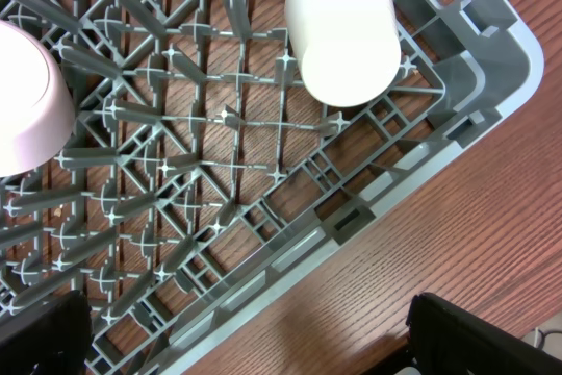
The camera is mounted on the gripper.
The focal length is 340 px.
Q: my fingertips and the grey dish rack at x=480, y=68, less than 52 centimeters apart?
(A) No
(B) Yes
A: B
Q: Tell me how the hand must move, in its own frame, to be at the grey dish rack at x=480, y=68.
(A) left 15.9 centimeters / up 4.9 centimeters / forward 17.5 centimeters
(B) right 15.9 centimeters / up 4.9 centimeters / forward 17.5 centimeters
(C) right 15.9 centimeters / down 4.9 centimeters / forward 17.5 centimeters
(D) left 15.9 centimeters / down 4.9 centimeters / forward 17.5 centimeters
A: B
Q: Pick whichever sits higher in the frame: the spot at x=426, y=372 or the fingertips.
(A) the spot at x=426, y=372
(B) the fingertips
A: B
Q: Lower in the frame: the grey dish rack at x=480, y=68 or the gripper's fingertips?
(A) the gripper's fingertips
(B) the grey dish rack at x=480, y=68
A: A
